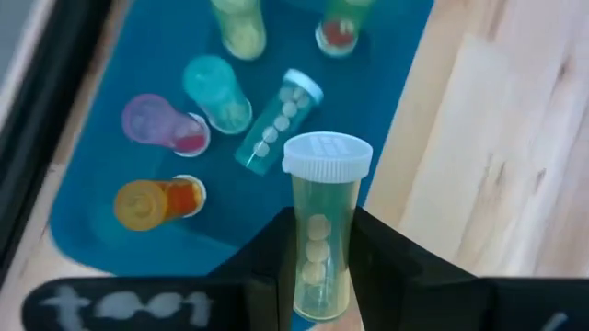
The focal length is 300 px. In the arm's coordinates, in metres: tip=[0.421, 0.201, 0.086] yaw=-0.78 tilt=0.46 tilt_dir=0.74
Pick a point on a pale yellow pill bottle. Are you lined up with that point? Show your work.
Pale yellow pill bottle: at (321, 229)
Spot straight below the gripper: (324, 221)
Gap right in the picture: about -0.003 m
Gap up in the picture: about -0.001 m
Picture right, in the arm's axes = (cos(yaw), sin(yaw)) = (cos(-0.78), sin(-0.78)) = (0.711, -0.703)
Picture up, in the arm's axes = (-sin(yaw), cos(yaw)) = (0.703, 0.711)
Move = gap right * picture right + gap up * picture up = -0.003 * (0.711, -0.703) + (-0.001) * (0.703, 0.711) = (-0.003, 0.001) m
Goal = tip + move = (0.421, 0.201) + (-0.003, 0.001) = (0.418, 0.202) m
Length of the move = sqrt((-0.003)^2 + 0.001^2) = 0.003 m
Lined up (within 0.02 m)? 0.003 < 0.02, so yes
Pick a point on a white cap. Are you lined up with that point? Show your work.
White cap: at (328, 154)
Spot straight below the gripper: (324, 221)
Gap right in the picture: about -0.002 m
Gap up in the picture: about 0.021 m
Picture right, in the arm's axes = (cos(yaw), sin(yaw)) = (cos(-0.78), sin(-0.78)) = (0.711, -0.703)
Picture up, in the arm's axes = (-sin(yaw), cos(yaw)) = (0.703, 0.711)
Move = gap right * picture right + gap up * picture up = -0.002 * (0.711, -0.703) + 0.021 * (0.703, 0.711) = (0.013, 0.016) m
Goal = tip + move = (0.421, 0.201) + (0.013, 0.016) = (0.434, 0.217) m
Length of the move = sqrt(0.013^2 + 0.016^2) = 0.021 m
Lined up (within 0.02 m)? 0.021 >= 0.02, so no
